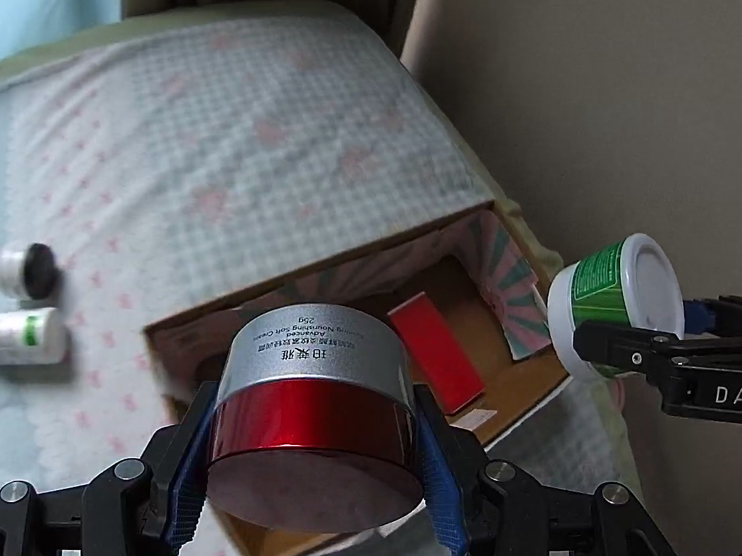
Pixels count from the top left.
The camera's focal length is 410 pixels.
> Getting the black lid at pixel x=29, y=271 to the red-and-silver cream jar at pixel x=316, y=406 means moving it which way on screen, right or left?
right
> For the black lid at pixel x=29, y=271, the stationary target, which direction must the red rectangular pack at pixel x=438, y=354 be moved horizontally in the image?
left
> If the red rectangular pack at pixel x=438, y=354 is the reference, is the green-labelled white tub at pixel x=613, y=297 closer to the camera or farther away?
closer
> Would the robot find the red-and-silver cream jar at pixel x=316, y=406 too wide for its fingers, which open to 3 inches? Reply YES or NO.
NO
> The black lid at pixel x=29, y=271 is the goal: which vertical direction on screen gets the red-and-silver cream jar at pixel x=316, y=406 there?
up
